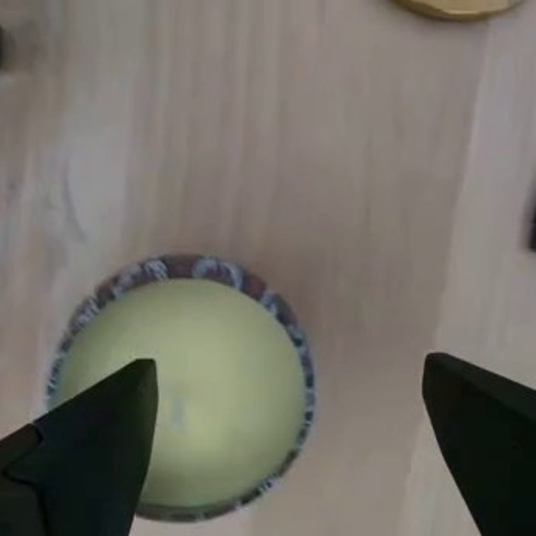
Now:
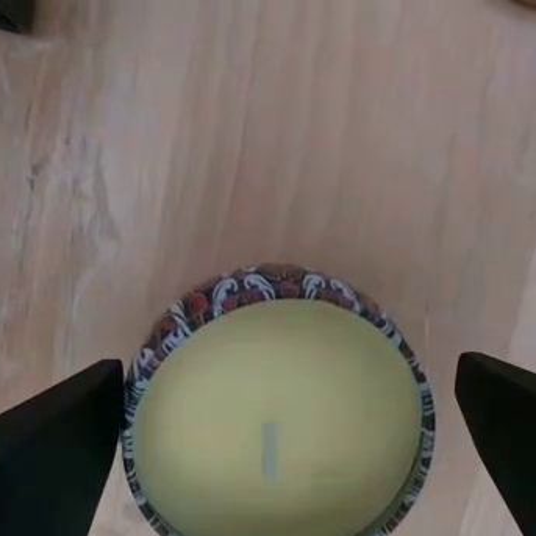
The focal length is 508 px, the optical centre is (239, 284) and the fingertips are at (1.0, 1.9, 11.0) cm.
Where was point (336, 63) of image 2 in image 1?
[266, 80]
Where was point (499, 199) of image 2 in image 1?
[417, 188]
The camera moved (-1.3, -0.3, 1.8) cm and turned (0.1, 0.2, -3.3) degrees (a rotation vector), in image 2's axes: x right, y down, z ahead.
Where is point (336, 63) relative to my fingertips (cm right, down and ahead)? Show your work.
Same point in image 1: (266, 80)
Lens distortion: small
With the camera's turn undone = (266, 80) rotated by (-0.1, -0.2, 3.3) degrees = (276, 83)
Parallax in x = 276 - 336 = -60 px
Pixels from centre = 276 - 239 = 37 px
Depth = (focal length * move right - pixels from centre * move ahead) / parallax = (508 * (-1.3) - 37 * 1.8) / (-60) = (-660.4 - 66.6) / (-60) = -727 / (-60) = 12.1 cm
Right of the camera = (x - centre x) * depth / focal length = (336 - 239) * 12.1 / 508 = 2.3 cm
Down from the camera = (y - centre y) * depth / focal length = (63 - 284) * 12.1 / 508 = -5.3 cm
From the fingertips = (right, down, depth) - fingertips = (2.3, -5.3, 12.1) - (1.0, 1.9, 11.0) = (1.3, -7.2, 1.1) cm
Between the fingers? no
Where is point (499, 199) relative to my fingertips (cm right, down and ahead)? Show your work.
Same point in image 1: (417, 188)
Lens distortion: small
With the camera's turn undone = (417, 188) rotated by (-0.1, -0.2, 3.3) degrees = (420, 199)
Parallax in x = 420 - 499 = -79 px
Pixels from centre = 420 - 239 = 181 px
Depth = (focal length * move right - pixels from centre * move ahead) / parallax = (508 * (-1.3) - 181 * 1.8) / (-79) = (-660.4 - 325.8) / (-79) = -986.2 / (-79) = 12.5 cm
Right of the camera = (x - centre x) * depth / focal length = (499 - 239) * 12.5 / 508 = 6.4 cm
Down from the camera = (y - centre y) * depth / focal length = (199 - 284) * 12.5 / 508 = -2.1 cm
From the fingertips = (right, down, depth) - fingertips = (6.4, -2.1, 12.5) - (1.0, 1.9, 11.0) = (5.4, -4.0, 1.5) cm
Between the fingers? no
